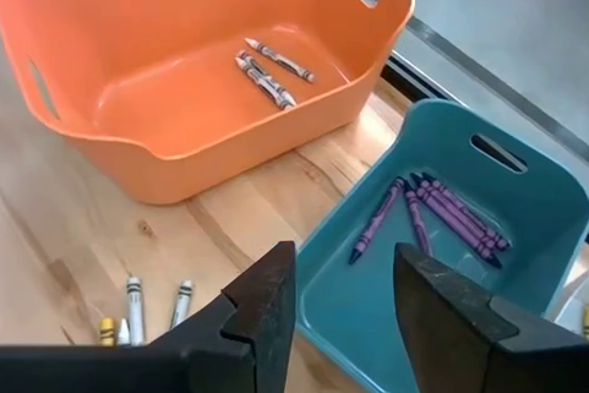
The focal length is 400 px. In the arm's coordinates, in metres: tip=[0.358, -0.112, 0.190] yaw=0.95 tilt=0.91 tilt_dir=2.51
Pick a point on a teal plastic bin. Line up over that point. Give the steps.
Teal plastic bin: pixel (538, 192)
Going straight down, the gripper lands at: (331, 350)
Offset right in the picture ≈ 0.158 m
Offset up in the picture ≈ 0.116 m
Picture right, in the arm's axes = (cos(yaw), sin(yaw)) = (cos(0.95), sin(0.95)) = (0.582, 0.813)
Picture up, in the arm's axes = (-sin(yaw), cos(yaw)) = (-0.813, 0.582)
Move = offset right * picture right + offset up * picture up = 0.158 * (0.582, 0.813) + 0.116 * (-0.813, 0.582) = (-0.002, 0.196) m
Target = tip + move = (0.358, -0.112) + (-0.002, 0.196) = (0.356, 0.084) m
Distance to move = sqrt((-0.002)^2 + 0.196^2) = 0.196 m
Already lined up (within 0.02 m)? 0.196 >= 0.02, so no
